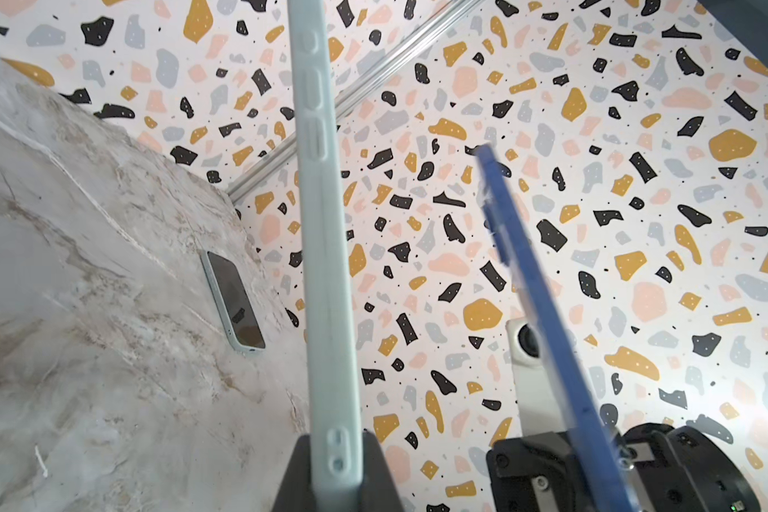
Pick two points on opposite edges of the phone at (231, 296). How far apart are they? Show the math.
Real size ≈ 14.6 cm
Edge pixels: (217, 254), (249, 351)
Size in the image = sqrt((249 - 217)^2 + (351 - 254)^2) = 102 px
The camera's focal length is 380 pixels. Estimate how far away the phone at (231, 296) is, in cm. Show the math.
Distance = focal length * real size / size in the image = 380 * 14.6 / 102 = 54.4 cm
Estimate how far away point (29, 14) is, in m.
0.424
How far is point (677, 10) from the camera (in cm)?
70.2
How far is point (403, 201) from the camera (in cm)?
77.4
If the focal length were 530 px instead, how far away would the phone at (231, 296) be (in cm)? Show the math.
Distance = focal length * real size / size in the image = 530 * 14.6 / 102 = 75.9 cm
